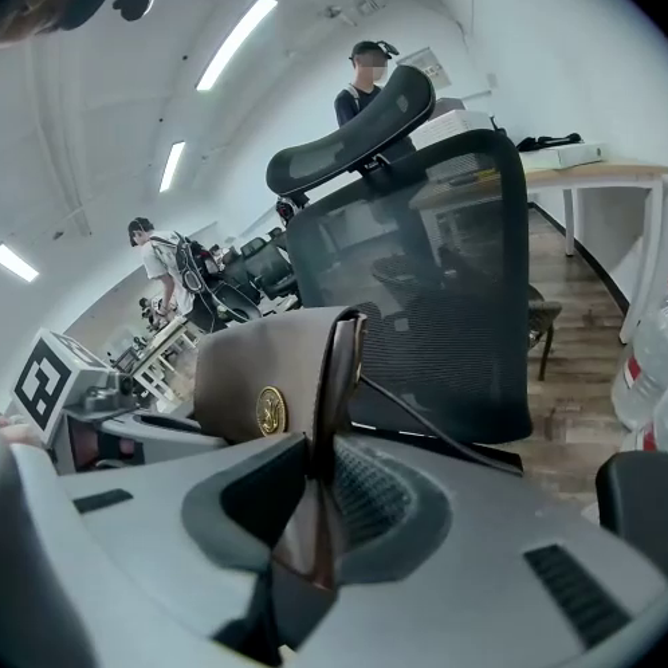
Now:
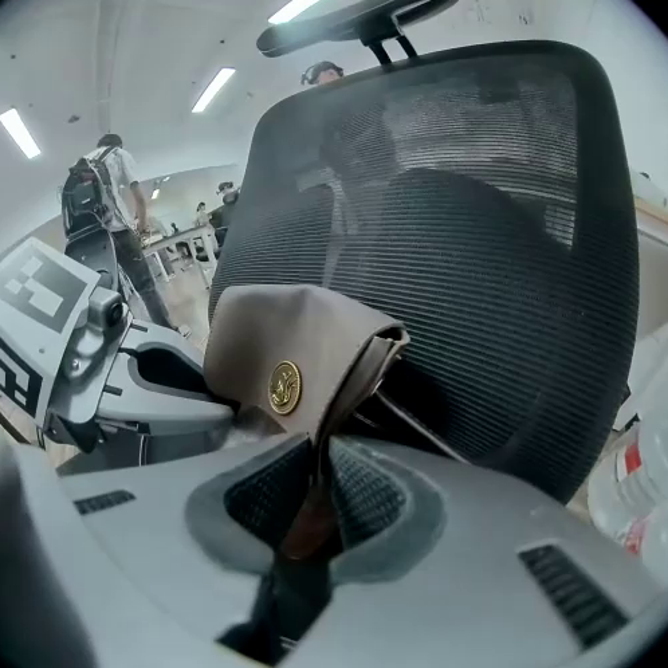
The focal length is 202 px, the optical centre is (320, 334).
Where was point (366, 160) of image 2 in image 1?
[387, 284]
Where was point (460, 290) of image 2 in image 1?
[446, 345]
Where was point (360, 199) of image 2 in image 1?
[391, 309]
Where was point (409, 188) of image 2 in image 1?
[414, 301]
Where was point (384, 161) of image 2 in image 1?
[397, 285]
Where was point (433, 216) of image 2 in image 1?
[428, 315]
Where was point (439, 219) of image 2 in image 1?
[431, 316]
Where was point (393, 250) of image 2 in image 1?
[415, 333]
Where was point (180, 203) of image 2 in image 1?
hidden
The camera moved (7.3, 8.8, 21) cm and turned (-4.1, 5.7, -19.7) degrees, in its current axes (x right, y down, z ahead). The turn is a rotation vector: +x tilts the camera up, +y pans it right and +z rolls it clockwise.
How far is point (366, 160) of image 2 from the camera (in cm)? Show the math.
Match in image 1: (387, 284)
Lens distortion: too large to triangulate
Estimated depth ≈ 15.4 cm
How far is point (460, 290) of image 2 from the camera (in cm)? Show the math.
Match in image 1: (446, 345)
Lens distortion: too large to triangulate
Estimated depth ≈ 11.4 cm
